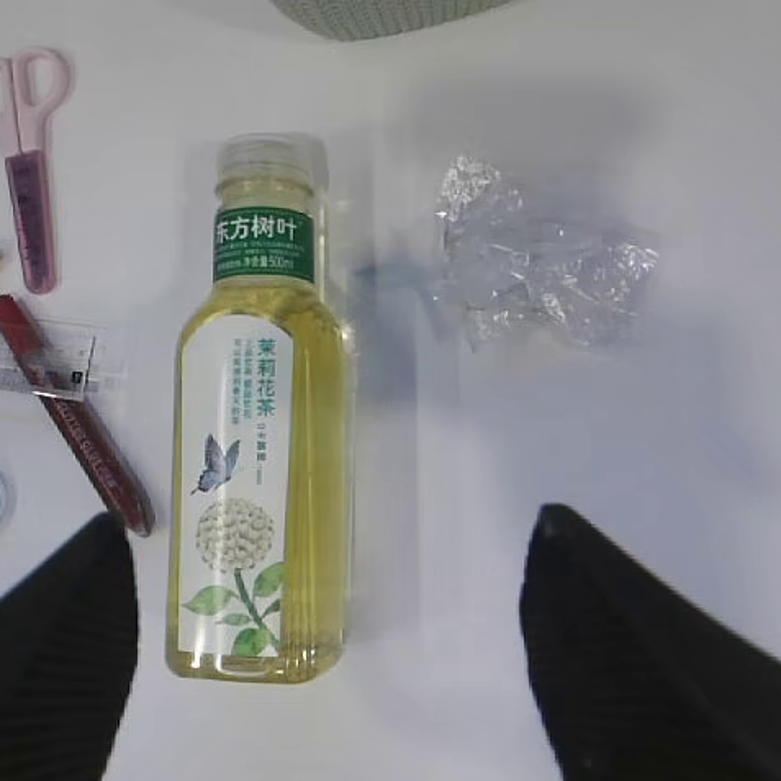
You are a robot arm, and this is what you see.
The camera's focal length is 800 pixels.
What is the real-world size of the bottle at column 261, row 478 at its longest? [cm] Approx. 20 centimeters.
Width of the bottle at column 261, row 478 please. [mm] Approx. 65 millimeters.
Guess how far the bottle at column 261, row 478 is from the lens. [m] Approx. 0.28 meters.
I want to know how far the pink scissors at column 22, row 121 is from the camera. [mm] Approx. 396 millimeters.
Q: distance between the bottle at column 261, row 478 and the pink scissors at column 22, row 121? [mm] Approx. 233 millimeters.
